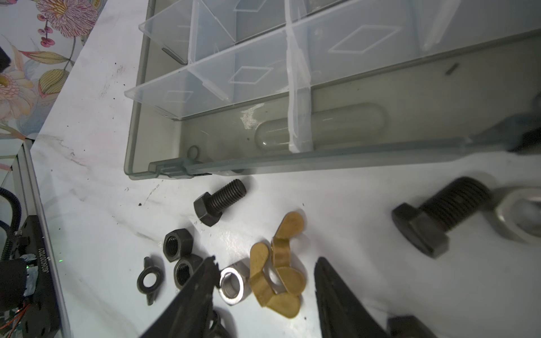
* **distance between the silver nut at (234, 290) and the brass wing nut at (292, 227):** 6.3 cm
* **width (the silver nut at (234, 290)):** 2.6 cm
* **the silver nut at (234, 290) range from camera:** 14.1 cm
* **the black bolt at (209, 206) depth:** 15.2 cm
